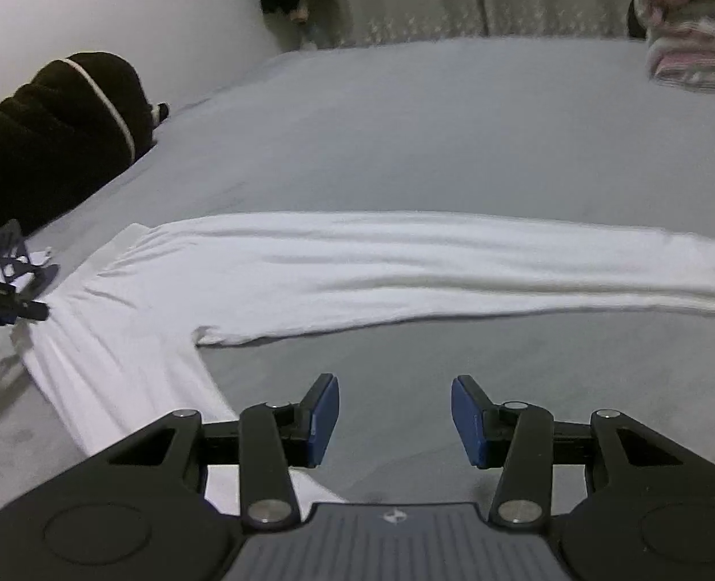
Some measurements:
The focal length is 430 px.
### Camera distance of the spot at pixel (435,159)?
It's roughly 0.470 metres from the lens.

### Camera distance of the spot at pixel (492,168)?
It's roughly 0.424 metres from the lens.

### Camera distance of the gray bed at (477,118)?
It's roughly 0.562 metres from the lens.

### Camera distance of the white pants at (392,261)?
It's roughly 0.335 metres from the lens.

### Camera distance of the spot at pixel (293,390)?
It's roughly 0.255 metres from the lens.

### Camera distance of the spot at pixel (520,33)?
It's roughly 1.898 metres from the lens.

